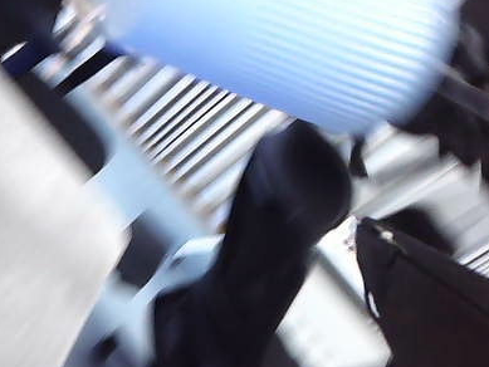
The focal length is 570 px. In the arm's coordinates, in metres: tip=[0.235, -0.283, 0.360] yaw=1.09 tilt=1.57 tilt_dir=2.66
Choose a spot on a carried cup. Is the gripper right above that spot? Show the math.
Carried cup: at (282, 10)
Where the gripper would land: below the image
Gap right in the image ≈ 0.003 m
Gap up in the image ≈ 0.092 m
Image right, in the arm's axes = (cos(yaw), sin(yaw)) = (cos(1.09), sin(1.09)) = (0.462, 0.887)
Image up, in the arm's axes = (-sin(yaw), cos(yaw)) = (-0.887, 0.462)
Move = gap right · image right + gap up · image up = 0.003 · (0.462, 0.887) + 0.092 · (-0.887, 0.462) = (-0.080, 0.045) m
Target = tip + move = (0.235, -0.283) + (-0.080, 0.045) = (0.155, -0.238) m
Distance to move = √((-0.080)² + 0.045²) = 0.092 m
Lined up (within 0.02 m)? 0.092 ≥ 0.02, so no
